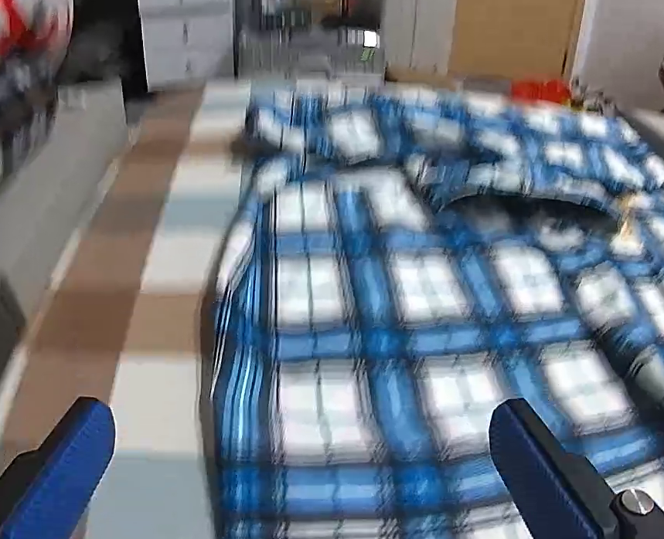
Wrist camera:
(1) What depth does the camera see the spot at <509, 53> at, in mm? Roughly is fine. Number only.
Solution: 2138
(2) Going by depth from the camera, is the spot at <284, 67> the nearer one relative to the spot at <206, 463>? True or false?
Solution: False.
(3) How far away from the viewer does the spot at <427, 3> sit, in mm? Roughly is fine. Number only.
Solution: 1504
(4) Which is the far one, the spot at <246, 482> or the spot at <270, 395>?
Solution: spot at <270, 395>
